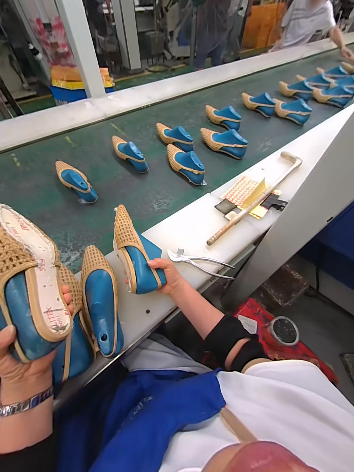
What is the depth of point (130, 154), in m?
0.781
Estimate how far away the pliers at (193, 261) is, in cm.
51.1
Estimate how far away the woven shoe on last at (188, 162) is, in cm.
78.6
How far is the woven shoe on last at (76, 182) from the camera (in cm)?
71.4
